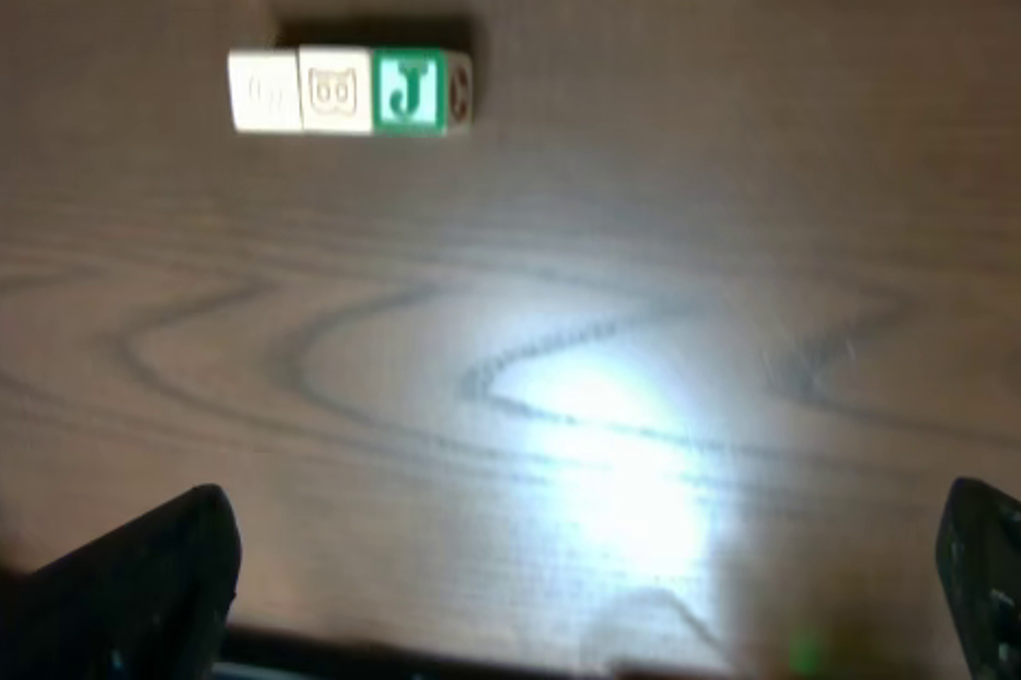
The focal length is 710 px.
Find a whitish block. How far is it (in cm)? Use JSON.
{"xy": [265, 103], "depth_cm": 27.6}
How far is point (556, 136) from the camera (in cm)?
28.7
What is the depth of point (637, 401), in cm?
30.9
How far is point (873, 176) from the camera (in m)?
0.27
